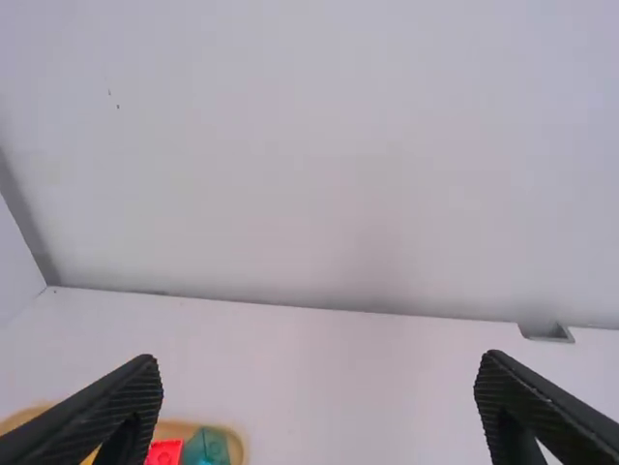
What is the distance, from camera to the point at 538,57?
1.239 ft

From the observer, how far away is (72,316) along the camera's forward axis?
542mm

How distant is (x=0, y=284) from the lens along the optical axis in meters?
0.512

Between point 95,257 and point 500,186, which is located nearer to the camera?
point 500,186

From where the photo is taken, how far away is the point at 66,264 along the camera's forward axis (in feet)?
1.974

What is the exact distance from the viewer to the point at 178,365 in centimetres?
46.8

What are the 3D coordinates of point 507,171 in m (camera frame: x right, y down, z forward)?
(0.223, -0.076, 0.443)

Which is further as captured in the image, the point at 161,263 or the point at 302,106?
the point at 161,263

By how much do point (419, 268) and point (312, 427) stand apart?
0.251 m

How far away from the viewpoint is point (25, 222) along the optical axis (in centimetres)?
56.4

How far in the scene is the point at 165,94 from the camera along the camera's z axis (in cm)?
44.1

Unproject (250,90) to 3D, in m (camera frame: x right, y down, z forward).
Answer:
(-0.077, -0.165, 0.428)

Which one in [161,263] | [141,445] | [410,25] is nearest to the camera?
[141,445]

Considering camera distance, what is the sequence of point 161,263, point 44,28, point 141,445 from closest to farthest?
point 141,445 < point 44,28 < point 161,263

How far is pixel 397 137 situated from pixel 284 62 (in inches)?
5.90

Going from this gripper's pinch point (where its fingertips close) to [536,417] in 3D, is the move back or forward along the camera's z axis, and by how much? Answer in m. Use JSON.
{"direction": "back", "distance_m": 0.026}

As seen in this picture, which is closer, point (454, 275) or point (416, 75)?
point (416, 75)

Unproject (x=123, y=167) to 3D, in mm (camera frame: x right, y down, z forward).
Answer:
(-259, -92, 499)

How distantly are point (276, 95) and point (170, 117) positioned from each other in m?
0.135

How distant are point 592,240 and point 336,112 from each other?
0.363m

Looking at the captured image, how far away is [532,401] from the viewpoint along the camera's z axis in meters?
0.070

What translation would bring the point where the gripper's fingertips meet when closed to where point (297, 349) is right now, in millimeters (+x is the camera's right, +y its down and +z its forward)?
(-27, 112, 397)

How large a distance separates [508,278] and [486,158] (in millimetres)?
183

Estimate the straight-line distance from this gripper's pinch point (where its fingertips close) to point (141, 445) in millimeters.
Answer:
44

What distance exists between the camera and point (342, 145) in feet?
1.476

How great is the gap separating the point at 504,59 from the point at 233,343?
45.7cm

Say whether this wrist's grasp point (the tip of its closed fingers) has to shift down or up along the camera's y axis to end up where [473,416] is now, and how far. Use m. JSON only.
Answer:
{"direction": "down", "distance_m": 0.162}
